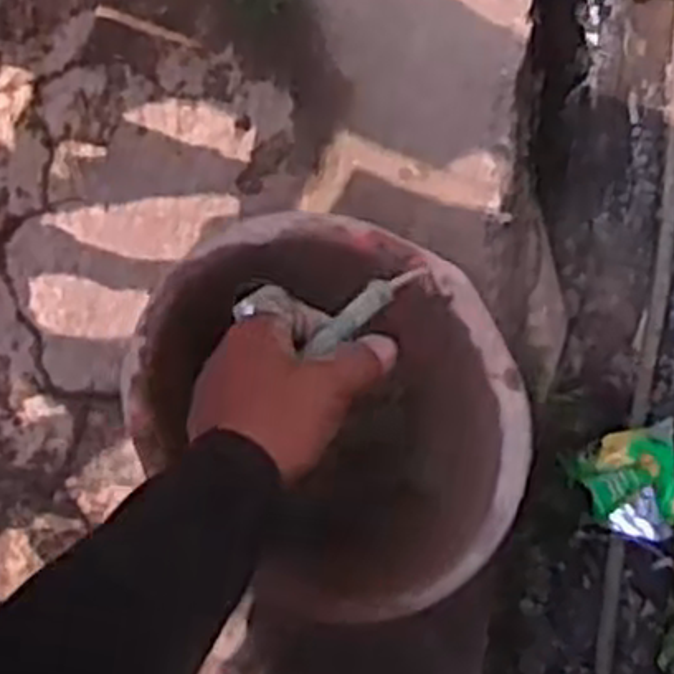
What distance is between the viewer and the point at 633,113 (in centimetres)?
131.6

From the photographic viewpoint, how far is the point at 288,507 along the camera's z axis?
1014mm

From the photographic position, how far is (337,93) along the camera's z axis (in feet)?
3.907

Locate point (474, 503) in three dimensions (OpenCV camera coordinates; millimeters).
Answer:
(101, 122, 882)

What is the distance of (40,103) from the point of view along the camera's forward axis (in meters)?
1.222

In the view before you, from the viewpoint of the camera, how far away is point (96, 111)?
1.218 m

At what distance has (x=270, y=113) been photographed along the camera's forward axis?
1203 millimetres

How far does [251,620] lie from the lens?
1.259m

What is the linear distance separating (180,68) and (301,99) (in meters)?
0.126

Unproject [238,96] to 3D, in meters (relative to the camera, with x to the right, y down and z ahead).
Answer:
(-0.098, -0.241, 1.205)

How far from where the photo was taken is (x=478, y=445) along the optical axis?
0.901 m

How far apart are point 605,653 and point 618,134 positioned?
23.39 inches

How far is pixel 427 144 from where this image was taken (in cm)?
118.0

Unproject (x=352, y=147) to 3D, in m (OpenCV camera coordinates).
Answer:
(0.016, -0.188, 1.193)

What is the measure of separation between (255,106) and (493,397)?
464 mm

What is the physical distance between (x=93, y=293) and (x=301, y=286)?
1.518ft

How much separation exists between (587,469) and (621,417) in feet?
0.238
